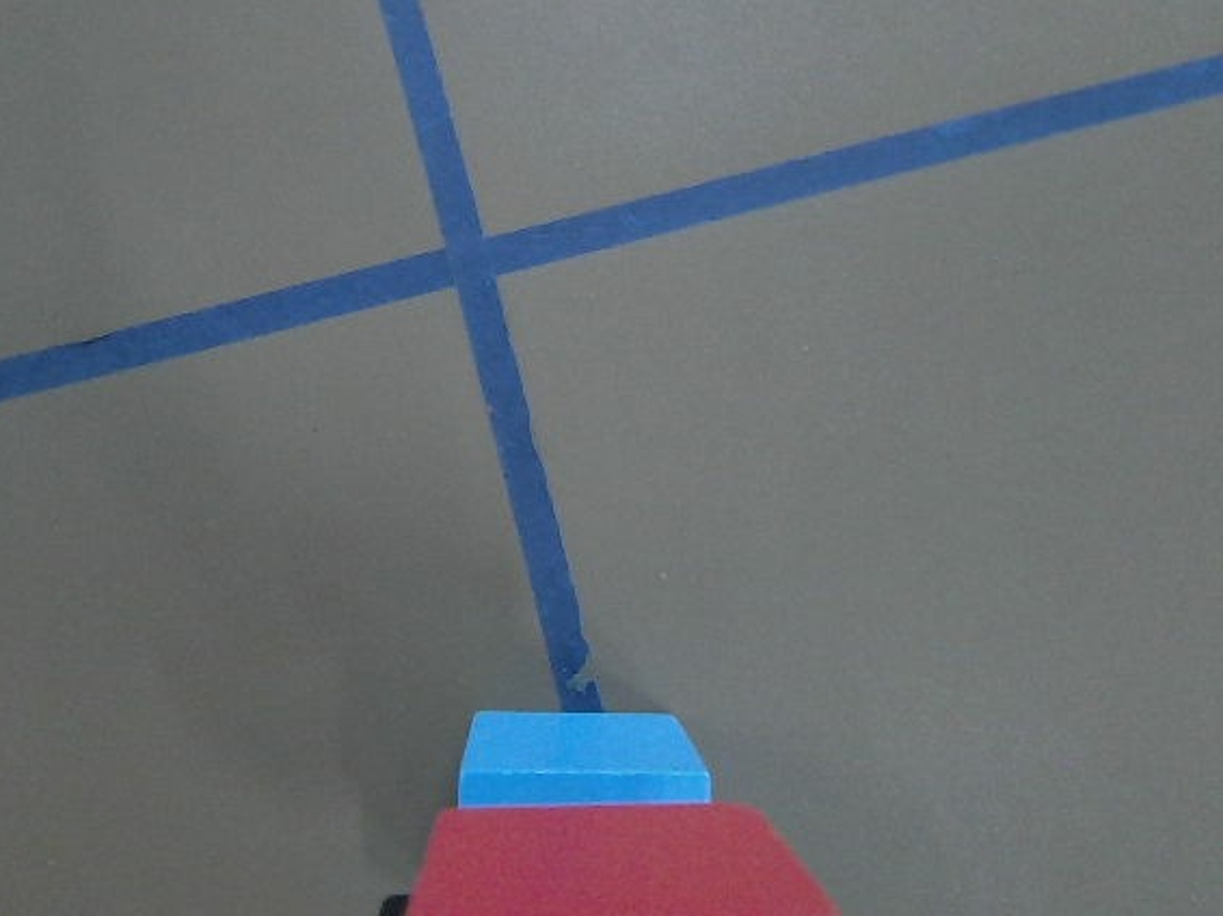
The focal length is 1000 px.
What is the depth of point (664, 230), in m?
0.250
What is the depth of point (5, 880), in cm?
23.8
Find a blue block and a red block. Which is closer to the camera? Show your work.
Blue block: at (523, 759), depth ≈ 20.0 cm
Red block: at (578, 860), depth ≈ 13.9 cm
Depths: 13.9 < 20.0
Closer: red block
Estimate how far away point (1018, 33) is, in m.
0.254
